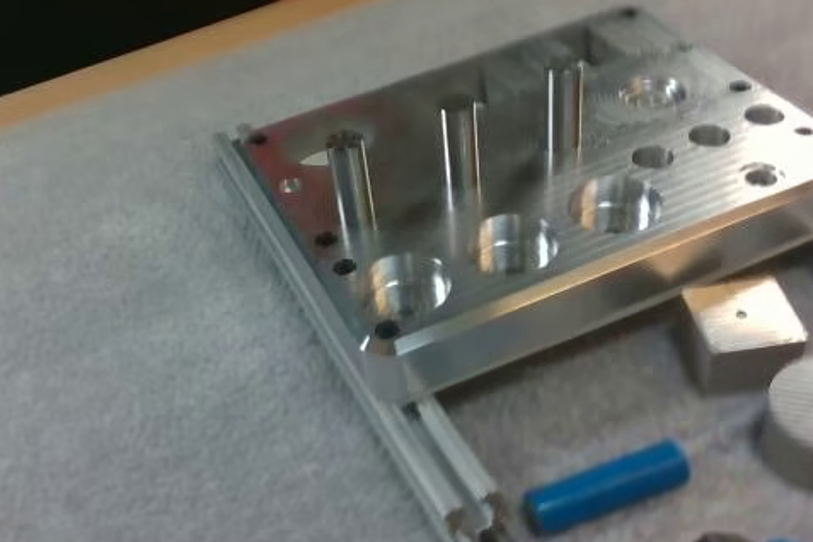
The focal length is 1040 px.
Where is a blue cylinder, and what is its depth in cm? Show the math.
Position in the image: (653, 471)
Opposite edges: (526, 517), (686, 458)
Apparent size = √((686 − 526)² + (517 − 458)²) = 171 px
Real size ≈ 6.7 cm
Depth = focal length × real size ÷ apparent size = 1040 × 6.7 ÷ 171 = 40.7 cm
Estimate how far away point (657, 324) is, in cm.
48.3
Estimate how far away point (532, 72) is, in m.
0.554
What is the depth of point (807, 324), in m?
0.473
